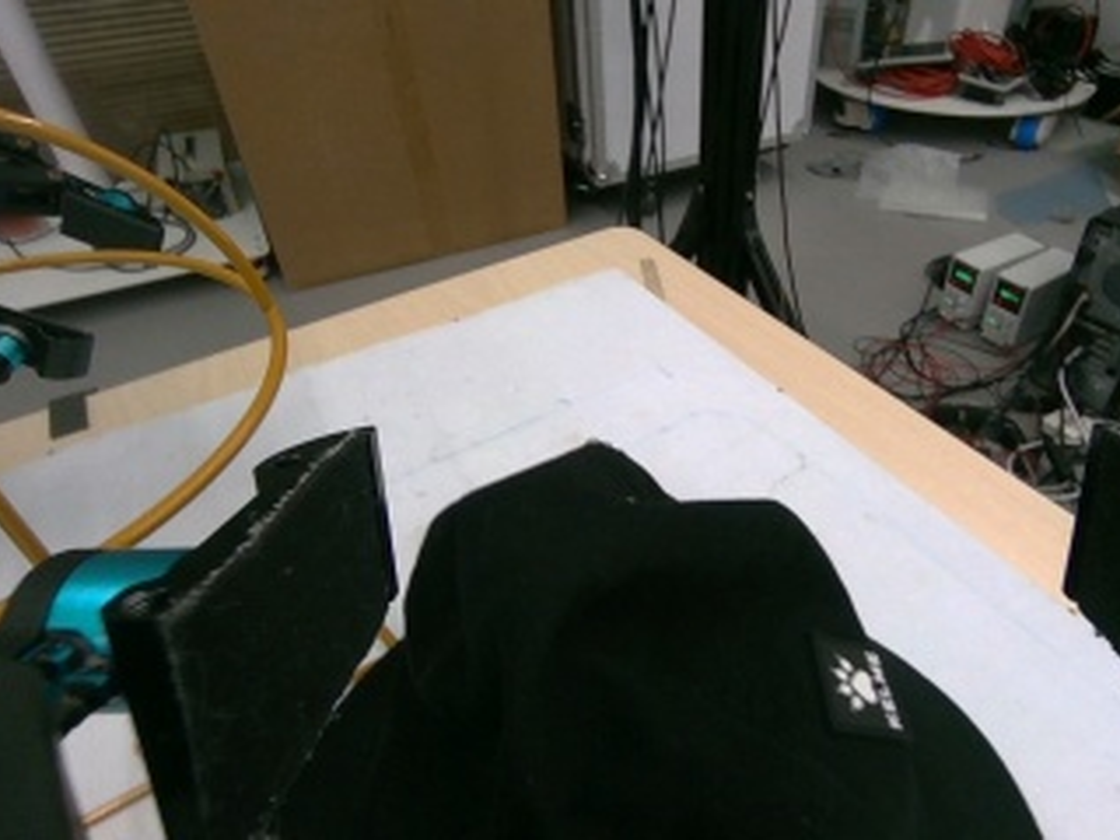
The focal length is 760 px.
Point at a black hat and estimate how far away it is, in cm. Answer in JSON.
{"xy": [635, 687], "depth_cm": 15.5}
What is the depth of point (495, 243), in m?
2.038
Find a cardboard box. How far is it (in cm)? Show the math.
Location: (386, 96)
Opposite edges: (240, 144), (554, 119)
Span in pixels = √((554 - 240)² + (144 - 119)²) = 315 px
Real span ≈ 72.1 cm
Distance = focal length · real span / span in pixels = 760 · 72.1 / 315 = 174.0 cm
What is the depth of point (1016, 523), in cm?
39.2
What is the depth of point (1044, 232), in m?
2.054
